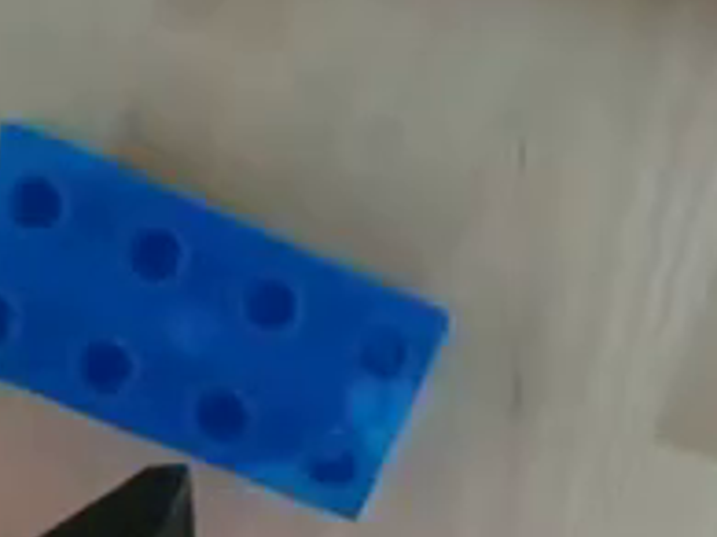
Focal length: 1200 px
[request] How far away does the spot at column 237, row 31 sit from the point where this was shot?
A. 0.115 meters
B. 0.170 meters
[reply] B
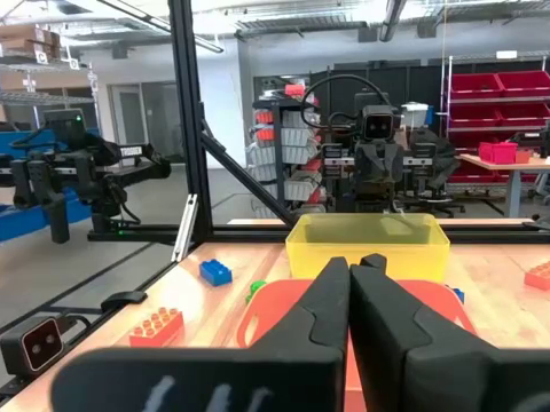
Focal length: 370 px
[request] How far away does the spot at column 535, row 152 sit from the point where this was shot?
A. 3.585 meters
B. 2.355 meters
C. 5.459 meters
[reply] B
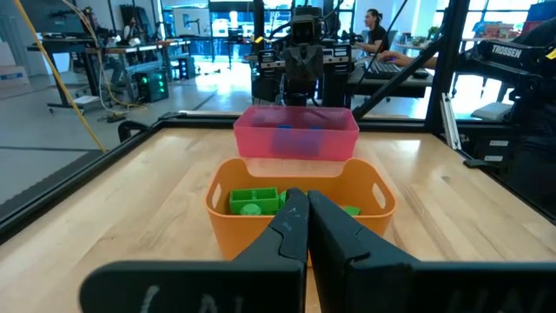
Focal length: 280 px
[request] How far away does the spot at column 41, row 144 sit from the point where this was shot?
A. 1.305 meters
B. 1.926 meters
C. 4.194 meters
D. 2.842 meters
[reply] D
